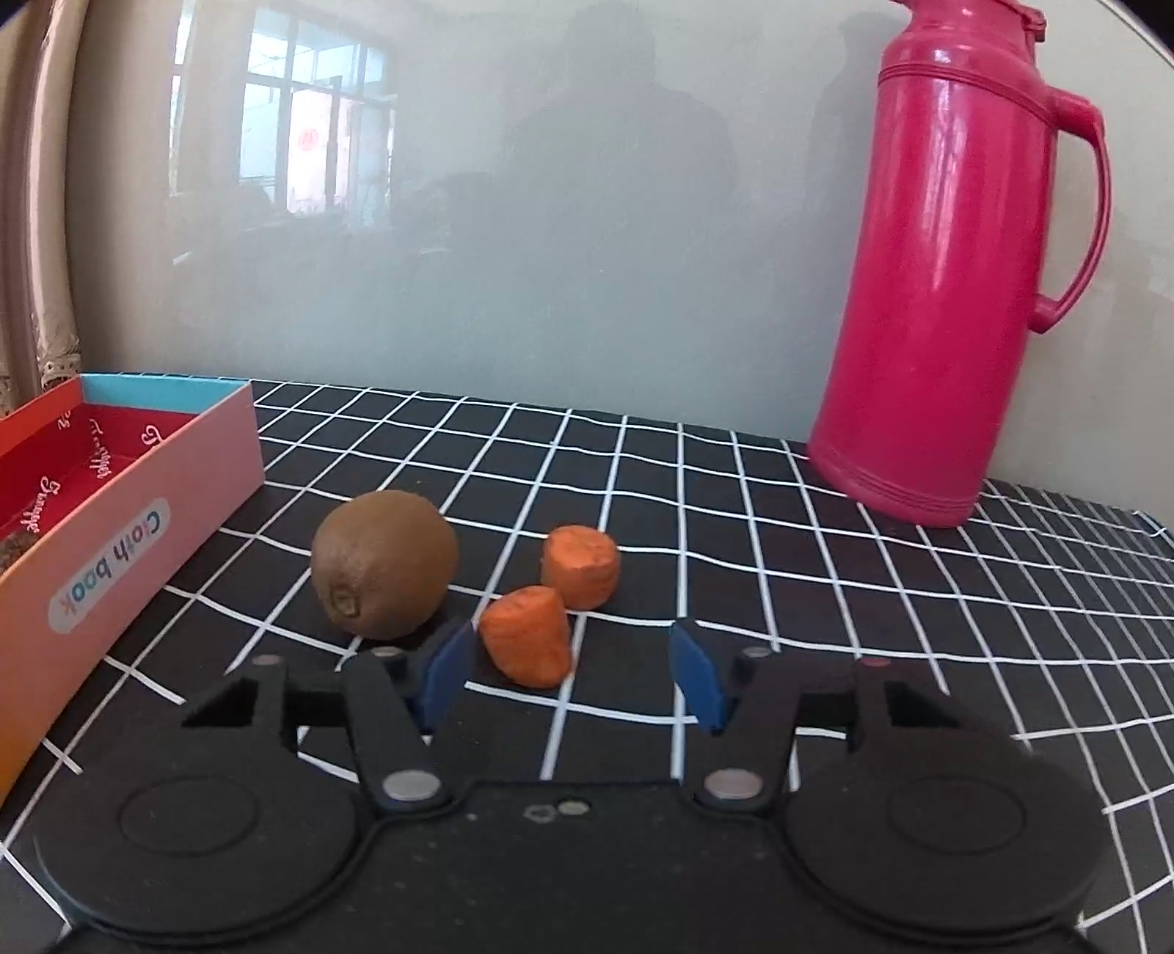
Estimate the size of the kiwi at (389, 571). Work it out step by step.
Physical span ≈ 5.1 cm
Opposite edges: (353, 499), (417, 627)
Span in pixels = √((417 − 353)² + (627 − 499)²) = 143 px
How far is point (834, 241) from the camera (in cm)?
34.9
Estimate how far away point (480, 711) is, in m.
0.172
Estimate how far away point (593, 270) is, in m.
0.390
